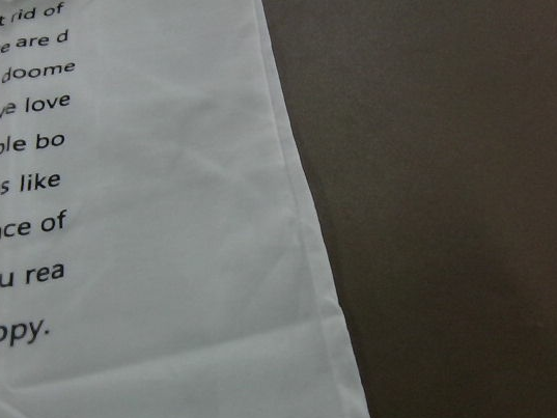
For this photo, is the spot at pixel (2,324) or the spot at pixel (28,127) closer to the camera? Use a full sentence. Between the spot at pixel (2,324) and the spot at pixel (28,127), the one more in the foreground is the spot at pixel (2,324).
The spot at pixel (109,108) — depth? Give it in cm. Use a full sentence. The scene depth at the spot at pixel (109,108) is 23.1cm.
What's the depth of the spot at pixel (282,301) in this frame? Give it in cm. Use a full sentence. The estimated depth of the spot at pixel (282,301) from the camera is 18.3cm.
